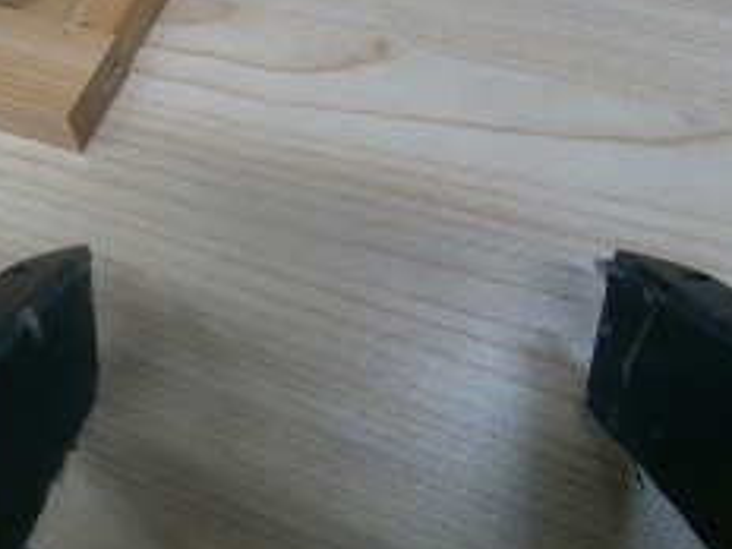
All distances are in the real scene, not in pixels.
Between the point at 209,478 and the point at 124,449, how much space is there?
0.013m

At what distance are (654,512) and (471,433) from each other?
1.05 inches

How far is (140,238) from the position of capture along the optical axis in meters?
0.112

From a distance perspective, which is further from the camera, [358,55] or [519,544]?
[358,55]

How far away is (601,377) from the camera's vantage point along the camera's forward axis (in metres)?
0.098

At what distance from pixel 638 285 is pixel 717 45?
3.39 inches

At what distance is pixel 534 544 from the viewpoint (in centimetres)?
9.8

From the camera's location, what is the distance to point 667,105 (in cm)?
13.8

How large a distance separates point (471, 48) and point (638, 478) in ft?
0.277

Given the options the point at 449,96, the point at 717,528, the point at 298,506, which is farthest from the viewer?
the point at 449,96

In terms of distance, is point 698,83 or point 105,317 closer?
point 105,317

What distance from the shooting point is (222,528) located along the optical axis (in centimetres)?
9.3

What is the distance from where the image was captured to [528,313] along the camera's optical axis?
11.4 centimetres

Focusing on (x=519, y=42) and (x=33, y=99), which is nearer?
(x=33, y=99)

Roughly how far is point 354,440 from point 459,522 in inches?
0.71

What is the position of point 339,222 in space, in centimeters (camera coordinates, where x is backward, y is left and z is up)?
(-11.8, 0.5, 0.9)

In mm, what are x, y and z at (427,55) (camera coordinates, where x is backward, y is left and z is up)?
(-138, -12, 44)

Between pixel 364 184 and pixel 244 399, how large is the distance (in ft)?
0.144

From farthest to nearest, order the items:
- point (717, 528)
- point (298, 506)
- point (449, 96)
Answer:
point (449, 96)
point (298, 506)
point (717, 528)

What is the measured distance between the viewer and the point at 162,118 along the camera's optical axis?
124mm

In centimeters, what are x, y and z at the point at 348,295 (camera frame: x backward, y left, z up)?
(-11.2, 0.3, -0.3)

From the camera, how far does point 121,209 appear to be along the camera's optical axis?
0.115 metres

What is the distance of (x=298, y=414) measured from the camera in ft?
0.335
